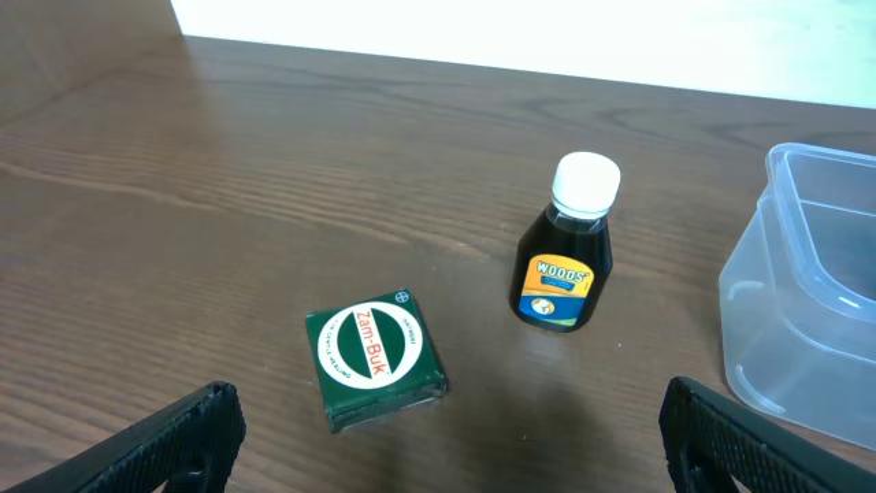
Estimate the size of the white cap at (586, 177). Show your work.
Real span ~ 3.3 cm
Opposite edges: (586, 152), (586, 218)
Span in pixels = 218 - 152 = 66 px
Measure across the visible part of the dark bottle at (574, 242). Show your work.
Real span ~ 4.6 cm
Opposite edges: (530, 227), (610, 254)
Span in pixels = sqrt((610 - 530)**2 + (254 - 227)**2) = 84 px
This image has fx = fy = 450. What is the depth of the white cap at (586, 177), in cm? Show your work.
Distance = focal length * real span / span in pixels = 450 * 3.3 / 66 = 22.5 cm
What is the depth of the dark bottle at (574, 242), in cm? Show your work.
Distance = focal length * real span / span in pixels = 450 * 4.6 / 84 = 24.6 cm
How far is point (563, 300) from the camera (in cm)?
26.1
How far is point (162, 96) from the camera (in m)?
0.509
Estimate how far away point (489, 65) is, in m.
0.584
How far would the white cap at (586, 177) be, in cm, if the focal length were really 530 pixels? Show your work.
Distance = focal length * real span / span in pixels = 530 * 3.3 / 66 = 26.5 cm
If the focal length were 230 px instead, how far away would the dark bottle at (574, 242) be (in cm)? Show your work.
Distance = focal length * real span / span in pixels = 230 * 4.6 / 84 = 12.6 cm
